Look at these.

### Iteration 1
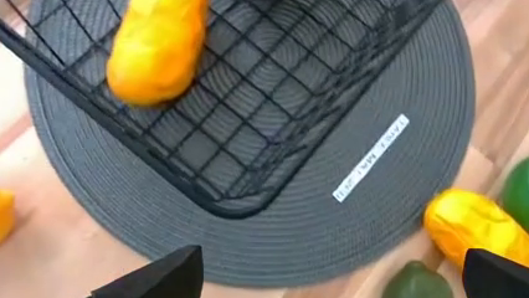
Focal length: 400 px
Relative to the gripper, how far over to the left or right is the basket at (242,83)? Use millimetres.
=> Maybe 62 millimetres left.

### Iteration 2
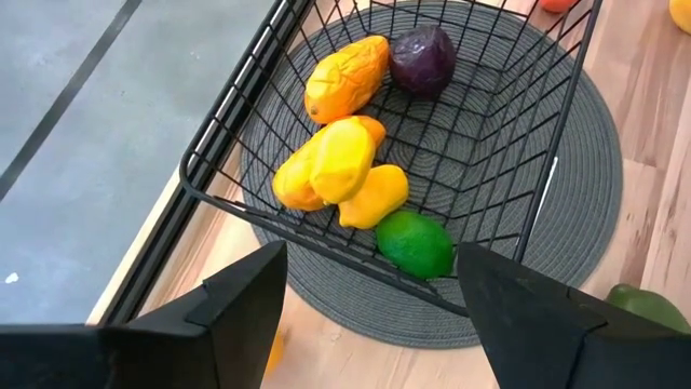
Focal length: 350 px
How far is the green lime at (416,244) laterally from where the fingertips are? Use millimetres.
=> That's 44 millimetres right.
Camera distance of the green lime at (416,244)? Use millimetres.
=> The green lime at (416,244) sits about 280 millimetres away.
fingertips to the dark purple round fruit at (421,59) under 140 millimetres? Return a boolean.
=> false
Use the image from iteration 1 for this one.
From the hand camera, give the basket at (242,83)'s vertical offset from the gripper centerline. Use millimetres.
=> Jog 31 millimetres up.
